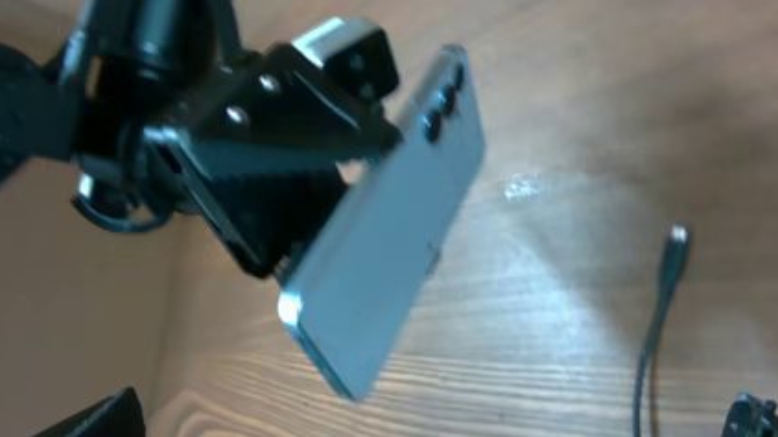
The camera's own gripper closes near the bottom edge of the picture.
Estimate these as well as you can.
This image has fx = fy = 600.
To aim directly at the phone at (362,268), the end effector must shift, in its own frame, down.
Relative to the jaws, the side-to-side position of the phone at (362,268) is 26 mm left.
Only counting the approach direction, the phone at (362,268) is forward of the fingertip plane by 113 mm.
